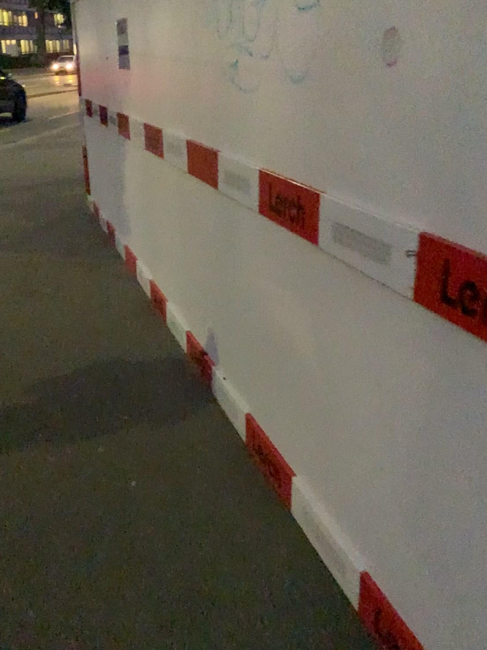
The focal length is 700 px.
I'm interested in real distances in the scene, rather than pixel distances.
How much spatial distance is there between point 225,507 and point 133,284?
107 inches

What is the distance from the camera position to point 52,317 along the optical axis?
432 cm

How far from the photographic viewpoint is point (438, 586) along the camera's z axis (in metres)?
1.56

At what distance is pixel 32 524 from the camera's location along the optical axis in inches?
92.8

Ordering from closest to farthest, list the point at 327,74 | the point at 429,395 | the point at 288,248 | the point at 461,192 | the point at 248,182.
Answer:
the point at 461,192, the point at 429,395, the point at 327,74, the point at 288,248, the point at 248,182

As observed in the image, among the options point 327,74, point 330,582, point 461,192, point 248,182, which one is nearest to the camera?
point 461,192

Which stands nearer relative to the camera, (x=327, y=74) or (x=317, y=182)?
(x=327, y=74)

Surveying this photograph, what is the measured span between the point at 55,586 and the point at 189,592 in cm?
41

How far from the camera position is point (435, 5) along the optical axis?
4.34 feet

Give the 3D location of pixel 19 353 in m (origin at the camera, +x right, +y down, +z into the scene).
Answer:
(-1.24, 0.16, 3.79)

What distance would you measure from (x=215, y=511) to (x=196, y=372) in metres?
1.08

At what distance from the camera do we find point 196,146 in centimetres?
313

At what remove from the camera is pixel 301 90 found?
1969 millimetres

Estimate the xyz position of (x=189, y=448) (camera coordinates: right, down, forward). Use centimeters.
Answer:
(-22, 51, 283)

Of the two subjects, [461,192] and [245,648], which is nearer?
[461,192]

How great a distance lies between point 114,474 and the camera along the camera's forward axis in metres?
2.65

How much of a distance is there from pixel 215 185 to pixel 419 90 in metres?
1.56

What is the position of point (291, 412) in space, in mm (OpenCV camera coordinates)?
(162, 296, 2352)

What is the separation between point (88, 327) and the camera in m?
4.15

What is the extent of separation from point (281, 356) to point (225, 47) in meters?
1.14

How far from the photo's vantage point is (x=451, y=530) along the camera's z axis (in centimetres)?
148

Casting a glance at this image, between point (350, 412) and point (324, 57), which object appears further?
point (350, 412)

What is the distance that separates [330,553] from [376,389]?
63 cm
